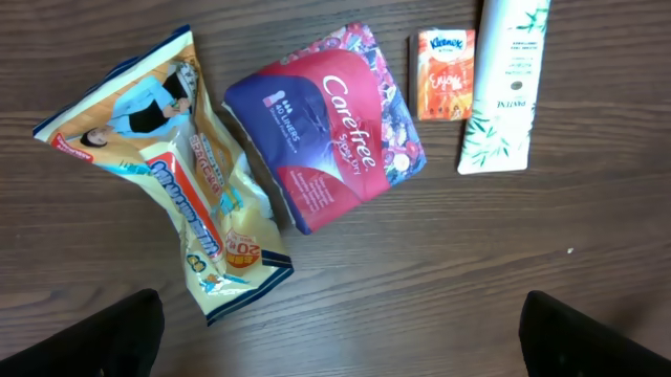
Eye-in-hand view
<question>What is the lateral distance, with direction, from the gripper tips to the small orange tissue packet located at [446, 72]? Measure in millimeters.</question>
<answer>95 mm right, approximately.</answer>
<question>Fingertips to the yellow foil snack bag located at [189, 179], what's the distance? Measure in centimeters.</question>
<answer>Around 17 cm to the yellow foil snack bag located at [189, 179].</answer>
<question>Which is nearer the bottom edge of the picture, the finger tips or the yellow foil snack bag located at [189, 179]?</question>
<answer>The finger tips are nearer the bottom of the picture than the yellow foil snack bag located at [189, 179].</answer>
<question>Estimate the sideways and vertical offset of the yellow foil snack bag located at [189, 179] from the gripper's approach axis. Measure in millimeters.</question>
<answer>The in-plane displacement from the gripper axis to the yellow foil snack bag located at [189, 179] amounts to 100 mm left and 23 mm down.</answer>
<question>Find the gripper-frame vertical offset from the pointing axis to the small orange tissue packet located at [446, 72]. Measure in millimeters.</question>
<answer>The up/down offset of the small orange tissue packet located at [446, 72] from the tool axis, in the gripper's own frame, is 34 mm up.</answer>
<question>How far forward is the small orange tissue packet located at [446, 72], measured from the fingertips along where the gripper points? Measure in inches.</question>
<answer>About 9 in along the axis.</answer>
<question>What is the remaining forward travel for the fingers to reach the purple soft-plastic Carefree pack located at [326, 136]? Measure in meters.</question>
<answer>About 0.18 m along the axis.</answer>
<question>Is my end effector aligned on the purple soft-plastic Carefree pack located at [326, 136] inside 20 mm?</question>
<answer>yes</answer>
